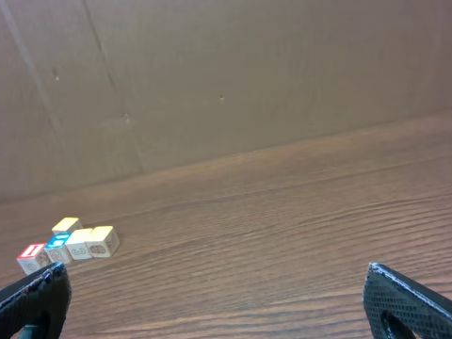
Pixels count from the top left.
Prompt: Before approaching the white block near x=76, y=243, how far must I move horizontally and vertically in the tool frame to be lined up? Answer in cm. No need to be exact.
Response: Left 19 centimetres and down 19 centimetres.

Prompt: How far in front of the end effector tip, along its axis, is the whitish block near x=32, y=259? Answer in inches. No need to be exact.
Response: About 10 inches.

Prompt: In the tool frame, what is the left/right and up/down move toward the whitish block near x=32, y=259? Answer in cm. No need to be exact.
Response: Left 25 centimetres and down 21 centimetres.

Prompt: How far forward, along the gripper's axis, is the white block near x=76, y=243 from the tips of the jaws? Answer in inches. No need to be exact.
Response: About 10 inches.

